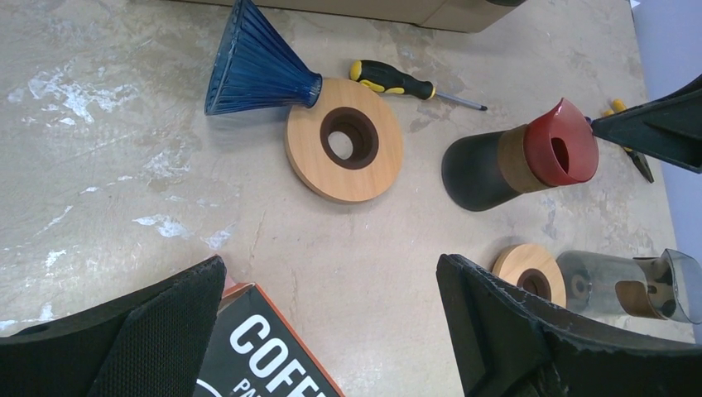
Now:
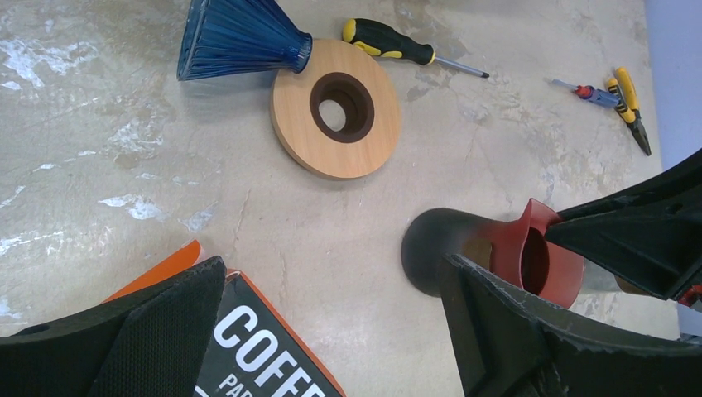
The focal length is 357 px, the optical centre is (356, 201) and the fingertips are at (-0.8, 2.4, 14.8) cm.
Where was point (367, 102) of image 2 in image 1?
[372, 133]
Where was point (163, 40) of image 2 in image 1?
[193, 81]
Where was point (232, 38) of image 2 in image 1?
[252, 79]
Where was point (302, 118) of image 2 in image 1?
[313, 148]
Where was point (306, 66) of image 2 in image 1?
[317, 102]
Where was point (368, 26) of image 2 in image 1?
[373, 66]
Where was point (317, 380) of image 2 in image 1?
[324, 389]
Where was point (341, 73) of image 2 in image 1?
[348, 107]
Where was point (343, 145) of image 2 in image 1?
[350, 171]
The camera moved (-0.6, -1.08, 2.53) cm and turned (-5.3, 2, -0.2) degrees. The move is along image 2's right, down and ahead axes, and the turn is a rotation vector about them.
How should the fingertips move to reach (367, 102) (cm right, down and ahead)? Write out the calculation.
Same point in image 1: (372, 133)
Lens distortion: small
Without the rotation = (372, 133) rotated by (5.3, -2, 0.2) degrees = (360, 98)
Parallax in x = 360 - 367 = -7 px, too small to triangulate
Depth by eye ≈ 31.5 cm
Right of the camera = (x - centre x) * depth / focal length = (367 - 356) * 31.5 / 357 = 1.0 cm
Down from the camera = (y - centre y) * depth / focal length = (102 - 201) * 31.5 / 357 = -8.7 cm
From the fingertips = (right, down, depth) - fingertips = (1.0, -8.7, 31.5) - (-0.8, 2.4, 14.8) = (1.8, -11.1, 16.7) cm
Between the fingers? no
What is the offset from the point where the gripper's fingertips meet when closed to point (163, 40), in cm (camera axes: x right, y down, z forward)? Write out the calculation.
Same point in image 1: (193, 81)
Lens distortion: small
Without the rotation = (193, 81) rotated by (5.3, -2, 0.2) degrees = (172, 40)
Parallax in x = 172 - 163 = 9 px, too small to triangulate
Depth by eye ≈ 26.3 cm
Right of the camera ≈ -14.4 cm
Down from the camera ≈ -12.1 cm
From the fingertips = (right, down, depth) - fingertips = (-14.4, -12.1, 26.3) - (-0.8, 2.4, 14.8) = (-13.6, -14.5, 11.5) cm
Between the fingers? no
